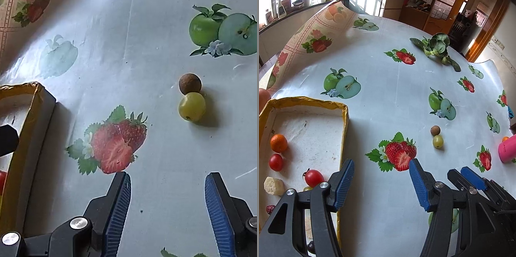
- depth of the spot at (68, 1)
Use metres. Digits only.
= 0.384
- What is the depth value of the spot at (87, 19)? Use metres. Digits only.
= 0.339
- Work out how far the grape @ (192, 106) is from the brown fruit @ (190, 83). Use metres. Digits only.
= 0.026
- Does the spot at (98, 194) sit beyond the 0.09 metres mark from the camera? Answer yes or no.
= yes
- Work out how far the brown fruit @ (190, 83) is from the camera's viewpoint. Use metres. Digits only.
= 0.207
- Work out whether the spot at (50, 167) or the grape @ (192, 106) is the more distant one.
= spot at (50, 167)
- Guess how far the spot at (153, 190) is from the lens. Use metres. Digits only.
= 0.194
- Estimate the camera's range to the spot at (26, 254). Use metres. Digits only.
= 0.071
